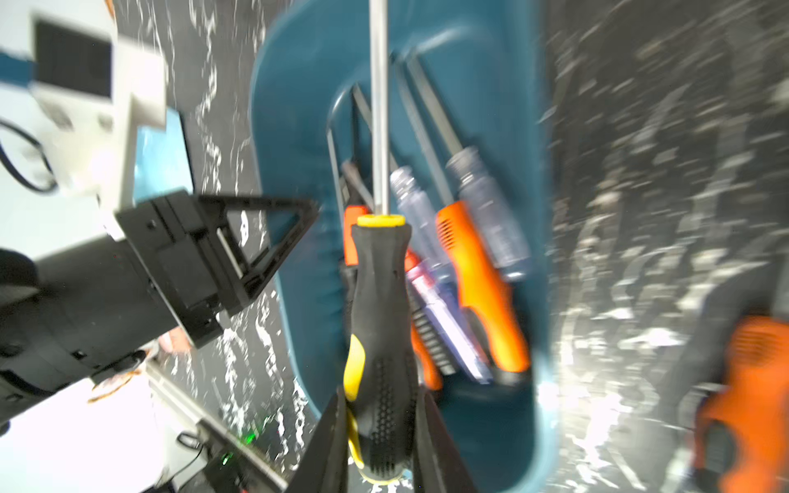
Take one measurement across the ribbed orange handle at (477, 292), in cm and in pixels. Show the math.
Actual size: about 2.7 cm
Edge pixels: (460, 302), (501, 280)
Apparent size = sqrt((501 - 460)^2 + (302 - 280)^2) = 47 px
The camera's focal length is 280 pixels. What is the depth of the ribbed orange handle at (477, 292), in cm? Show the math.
Depth = focal length * actual size / apparent size = 280 * 2.7 / 47 = 16.1 cm
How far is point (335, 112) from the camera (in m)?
0.213
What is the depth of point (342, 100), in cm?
21.0
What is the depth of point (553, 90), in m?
0.151
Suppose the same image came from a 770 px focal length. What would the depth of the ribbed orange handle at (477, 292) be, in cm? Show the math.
Depth = focal length * actual size / apparent size = 770 * 2.7 / 47 = 44.2 cm
